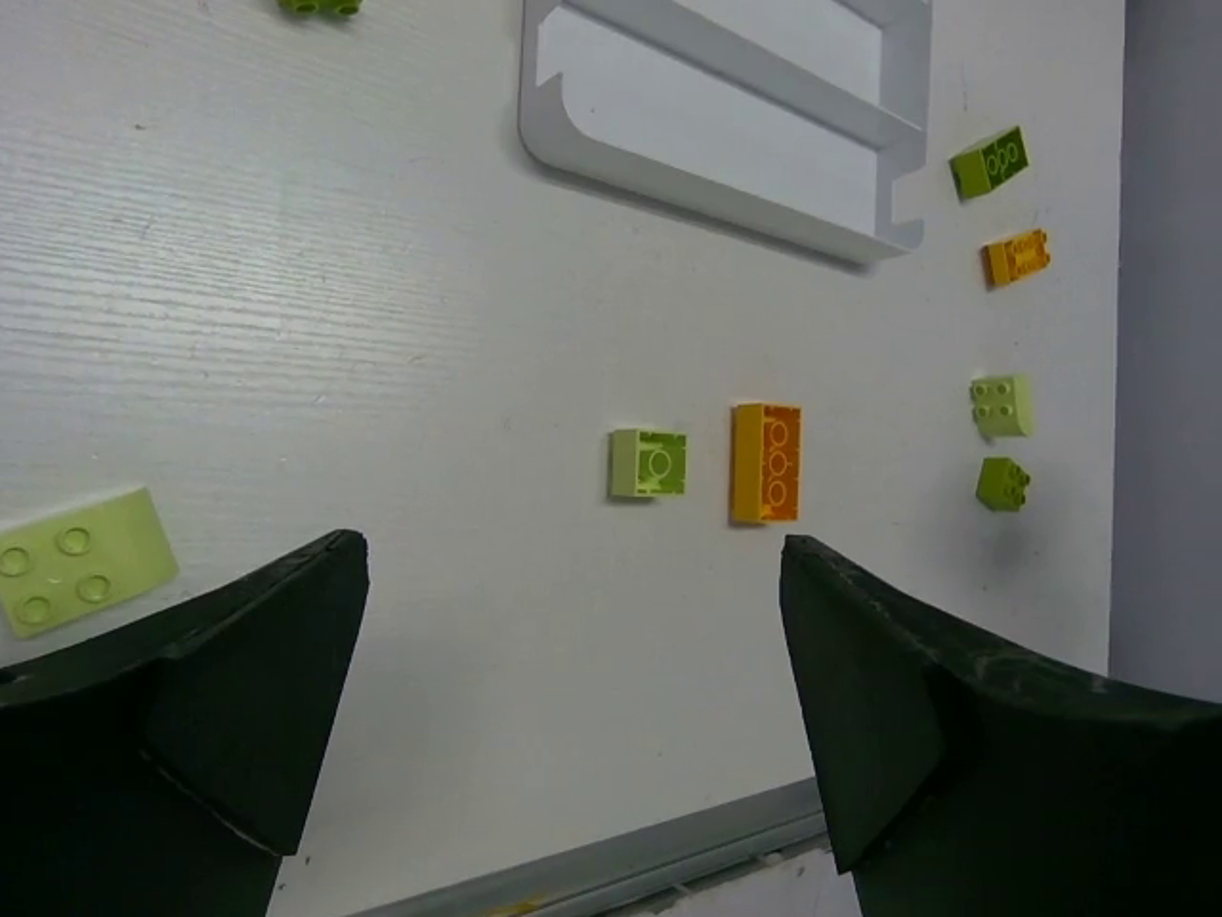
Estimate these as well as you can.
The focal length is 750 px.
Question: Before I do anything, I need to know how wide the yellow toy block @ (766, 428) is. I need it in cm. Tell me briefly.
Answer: The yellow toy block @ (766, 428) is roughly 3.8 cm across.

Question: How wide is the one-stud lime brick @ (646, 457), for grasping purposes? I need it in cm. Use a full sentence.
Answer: The breadth of the one-stud lime brick @ (646, 457) is about 3.7 cm.

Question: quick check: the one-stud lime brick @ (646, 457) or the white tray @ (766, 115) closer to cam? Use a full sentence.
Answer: The nearer to the camera, of the one-stud lime brick @ (646, 457) and the white tray @ (766, 115), is the one-stud lime brick.

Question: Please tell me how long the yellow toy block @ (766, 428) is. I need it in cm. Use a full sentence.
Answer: End to end, the yellow toy block @ (766, 428) spans about 6.5 cm.

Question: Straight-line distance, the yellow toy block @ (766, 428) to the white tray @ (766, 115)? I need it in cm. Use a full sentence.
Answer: The direct distance between the yellow toy block @ (766, 428) and the white tray @ (766, 115) works out to 18.0 cm.

